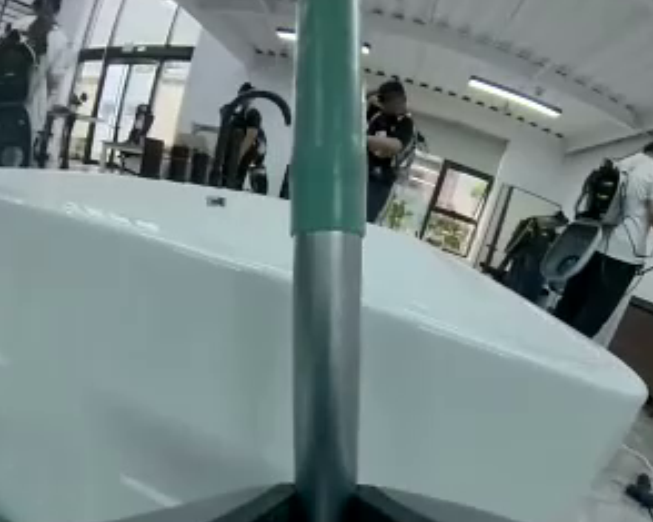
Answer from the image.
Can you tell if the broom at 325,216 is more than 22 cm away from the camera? No.
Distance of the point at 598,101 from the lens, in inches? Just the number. 123.7
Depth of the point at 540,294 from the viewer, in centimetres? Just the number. 319.1
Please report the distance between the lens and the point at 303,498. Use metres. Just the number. 0.087
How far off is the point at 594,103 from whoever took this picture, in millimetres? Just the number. 3168
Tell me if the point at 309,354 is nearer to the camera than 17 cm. Yes.
